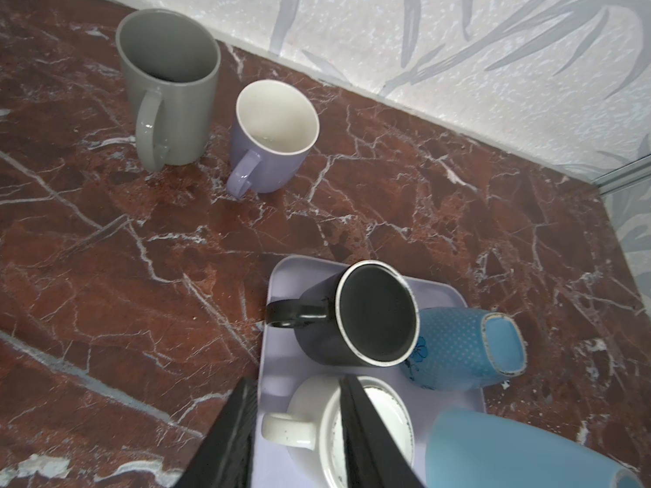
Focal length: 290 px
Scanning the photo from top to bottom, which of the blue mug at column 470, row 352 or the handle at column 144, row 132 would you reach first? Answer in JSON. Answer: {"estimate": "the handle"}
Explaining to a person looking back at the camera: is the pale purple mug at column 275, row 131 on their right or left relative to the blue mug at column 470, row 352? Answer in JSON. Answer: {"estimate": "right"}
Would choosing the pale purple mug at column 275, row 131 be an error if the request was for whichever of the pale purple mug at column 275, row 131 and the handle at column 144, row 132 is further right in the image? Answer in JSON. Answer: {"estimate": "no"}
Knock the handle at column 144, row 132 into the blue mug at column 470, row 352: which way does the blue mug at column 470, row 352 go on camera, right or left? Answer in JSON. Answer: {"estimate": "right"}
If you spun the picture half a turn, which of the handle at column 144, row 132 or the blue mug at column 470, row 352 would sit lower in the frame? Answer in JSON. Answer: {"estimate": "the handle"}
